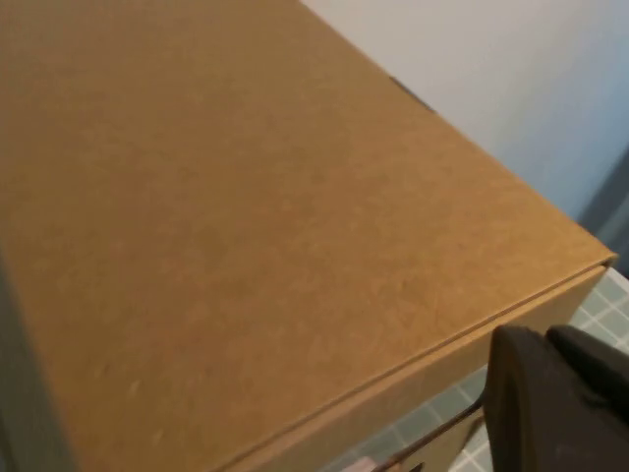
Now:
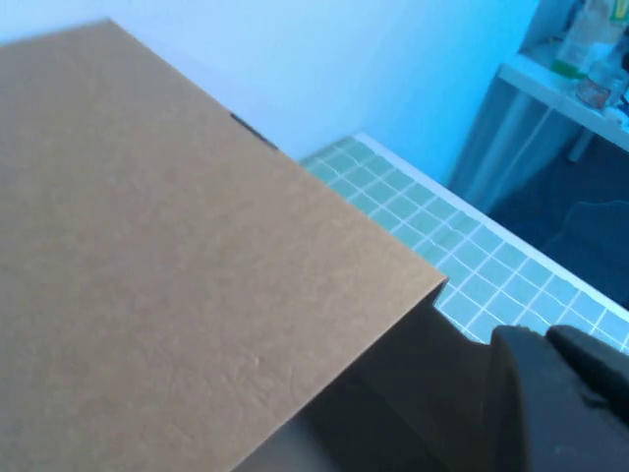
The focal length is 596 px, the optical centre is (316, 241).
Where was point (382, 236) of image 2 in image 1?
[544, 202]
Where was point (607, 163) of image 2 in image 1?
out of view
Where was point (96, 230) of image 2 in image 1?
[249, 139]
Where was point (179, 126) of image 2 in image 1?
[337, 74]
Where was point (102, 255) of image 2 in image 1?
[252, 160]
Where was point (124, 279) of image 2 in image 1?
[270, 184]
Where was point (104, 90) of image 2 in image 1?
[270, 35]
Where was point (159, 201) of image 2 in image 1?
[312, 129]
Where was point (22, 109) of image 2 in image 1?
[192, 35]
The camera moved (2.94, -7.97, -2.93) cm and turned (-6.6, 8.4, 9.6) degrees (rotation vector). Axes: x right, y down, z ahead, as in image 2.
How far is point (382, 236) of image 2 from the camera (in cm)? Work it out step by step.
Match in image 1: (544, 202)
Lens distortion: small
Corrected for the turn = (544, 202) rotated by (6.6, -8.4, -9.6) degrees = (437, 106)
Shift in y = 106 - 236 = -130 px
Pixels from centre = 106 - 241 = -135 px
Depth = (focal length · move down - pixels from centre · move ahead) / shift = (596 · (-7.97) - (-135) · (-2.93)) / (-130) = (-4750.12 - 395.55) / (-130) = -5145.67 / (-130) = 39.6 cm
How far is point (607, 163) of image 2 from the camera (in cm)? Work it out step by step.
Match in image 1: out of view, so can't triangulate
Depth by eye ≈ 206.3 cm
